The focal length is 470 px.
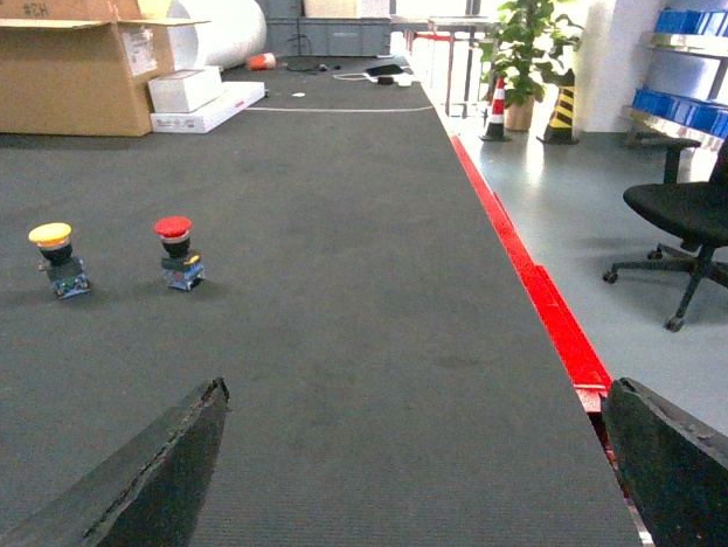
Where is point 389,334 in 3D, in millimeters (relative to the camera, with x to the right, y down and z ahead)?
(26, 62, 471)

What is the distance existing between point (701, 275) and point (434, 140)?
141.5 centimetres

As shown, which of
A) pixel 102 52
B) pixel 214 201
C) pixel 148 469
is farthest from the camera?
pixel 102 52

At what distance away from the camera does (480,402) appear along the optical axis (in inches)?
15.35

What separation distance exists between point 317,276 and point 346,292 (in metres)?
0.051

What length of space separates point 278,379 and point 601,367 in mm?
298

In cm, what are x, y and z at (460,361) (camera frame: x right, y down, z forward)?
(9.0, 8.2, 43.4)

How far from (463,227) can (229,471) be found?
0.500m

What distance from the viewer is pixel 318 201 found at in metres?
0.803

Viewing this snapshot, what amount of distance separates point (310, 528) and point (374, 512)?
4.3 centimetres

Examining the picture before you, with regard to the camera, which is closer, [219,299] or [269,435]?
[269,435]

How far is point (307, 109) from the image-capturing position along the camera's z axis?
57.56 inches

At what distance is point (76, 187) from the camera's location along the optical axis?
0.856 metres

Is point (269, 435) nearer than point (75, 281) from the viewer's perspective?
Yes

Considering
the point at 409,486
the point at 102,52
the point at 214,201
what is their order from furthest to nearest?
the point at 102,52 > the point at 214,201 > the point at 409,486

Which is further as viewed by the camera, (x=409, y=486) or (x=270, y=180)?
(x=270, y=180)

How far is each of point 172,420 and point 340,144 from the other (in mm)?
1068

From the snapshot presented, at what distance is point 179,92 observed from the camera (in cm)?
115.6

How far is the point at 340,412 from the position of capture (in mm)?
380

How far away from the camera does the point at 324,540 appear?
291mm

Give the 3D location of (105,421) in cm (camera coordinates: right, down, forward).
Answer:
(-20.6, 11.8, 37.3)

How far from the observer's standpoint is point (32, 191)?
84.4cm

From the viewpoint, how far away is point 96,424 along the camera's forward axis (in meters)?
0.369
